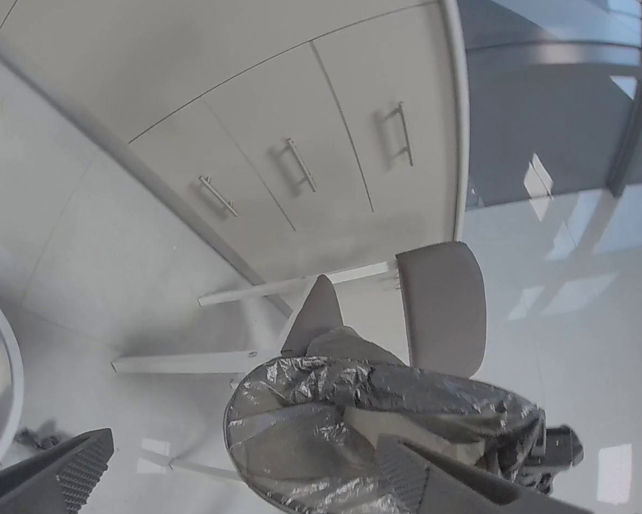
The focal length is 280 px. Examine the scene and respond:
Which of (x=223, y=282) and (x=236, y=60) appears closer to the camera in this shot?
(x=236, y=60)

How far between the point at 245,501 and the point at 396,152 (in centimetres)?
123.9

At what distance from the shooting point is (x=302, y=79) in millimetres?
479

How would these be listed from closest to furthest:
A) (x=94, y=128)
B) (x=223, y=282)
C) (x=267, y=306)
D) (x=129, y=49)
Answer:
(x=129, y=49) → (x=94, y=128) → (x=223, y=282) → (x=267, y=306)

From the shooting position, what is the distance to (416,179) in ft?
2.245

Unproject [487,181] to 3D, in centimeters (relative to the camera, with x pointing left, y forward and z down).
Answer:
(-85.9, 141.4, -39.0)

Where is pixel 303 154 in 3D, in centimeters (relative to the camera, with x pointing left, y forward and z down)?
(3.2, 61.9, -22.3)

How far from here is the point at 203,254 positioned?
91.2 centimetres

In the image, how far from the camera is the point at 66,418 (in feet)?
1.101

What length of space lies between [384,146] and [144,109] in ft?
1.636

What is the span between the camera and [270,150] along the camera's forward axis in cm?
60.1

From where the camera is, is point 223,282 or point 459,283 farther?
point 223,282

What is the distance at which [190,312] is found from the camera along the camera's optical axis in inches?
30.79

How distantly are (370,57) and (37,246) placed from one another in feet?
2.306

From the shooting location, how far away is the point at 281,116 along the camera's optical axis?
21.13 inches

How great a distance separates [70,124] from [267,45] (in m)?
0.504

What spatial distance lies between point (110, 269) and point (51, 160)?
290mm

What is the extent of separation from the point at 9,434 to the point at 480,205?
1918 millimetres

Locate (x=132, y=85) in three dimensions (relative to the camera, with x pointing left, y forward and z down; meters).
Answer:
(0.331, 0.425, -0.345)

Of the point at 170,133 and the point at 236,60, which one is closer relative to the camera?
the point at 236,60

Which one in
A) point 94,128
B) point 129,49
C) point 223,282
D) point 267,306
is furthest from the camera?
point 267,306

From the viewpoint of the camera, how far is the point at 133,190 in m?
0.654

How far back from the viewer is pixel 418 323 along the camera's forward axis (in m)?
0.703
